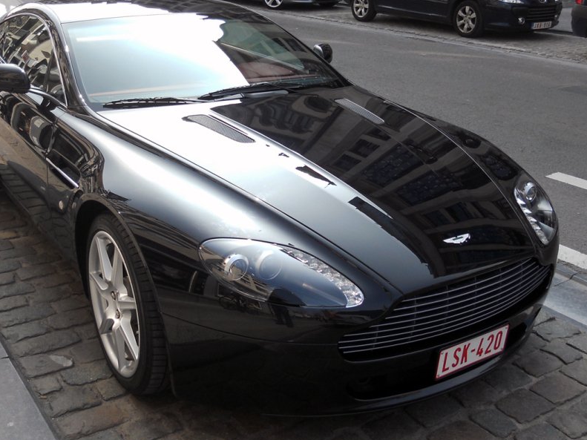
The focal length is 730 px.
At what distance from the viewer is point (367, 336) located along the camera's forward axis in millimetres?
2439

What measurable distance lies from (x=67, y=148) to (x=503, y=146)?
4.33m

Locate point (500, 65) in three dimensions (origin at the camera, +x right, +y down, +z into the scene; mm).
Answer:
(3006, -2246, 10652)

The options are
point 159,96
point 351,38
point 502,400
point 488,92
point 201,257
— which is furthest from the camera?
point 351,38

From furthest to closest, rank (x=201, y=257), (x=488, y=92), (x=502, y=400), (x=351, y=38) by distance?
(x=351, y=38) → (x=488, y=92) → (x=502, y=400) → (x=201, y=257)

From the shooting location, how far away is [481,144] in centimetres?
361

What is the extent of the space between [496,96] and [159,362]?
682 cm

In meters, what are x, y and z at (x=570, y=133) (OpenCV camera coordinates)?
(2.65, -0.84, 7.10)

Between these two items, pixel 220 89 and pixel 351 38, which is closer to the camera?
pixel 220 89

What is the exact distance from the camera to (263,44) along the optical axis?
422 cm

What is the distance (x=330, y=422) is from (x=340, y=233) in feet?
2.63

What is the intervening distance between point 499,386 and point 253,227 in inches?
52.1

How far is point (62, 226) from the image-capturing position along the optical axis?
3.38 metres

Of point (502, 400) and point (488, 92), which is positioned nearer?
point (502, 400)

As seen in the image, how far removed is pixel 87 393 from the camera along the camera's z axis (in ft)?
10.0

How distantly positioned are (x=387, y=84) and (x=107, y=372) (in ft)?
21.9

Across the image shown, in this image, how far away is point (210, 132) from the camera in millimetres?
3210

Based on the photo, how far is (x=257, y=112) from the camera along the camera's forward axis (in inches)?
137

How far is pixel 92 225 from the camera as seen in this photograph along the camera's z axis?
3.09 metres

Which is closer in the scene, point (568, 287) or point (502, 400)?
point (502, 400)

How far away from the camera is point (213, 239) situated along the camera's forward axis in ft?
8.27

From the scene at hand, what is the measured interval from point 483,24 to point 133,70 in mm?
10654

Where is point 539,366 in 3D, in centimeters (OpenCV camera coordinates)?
(107, 64, 328)
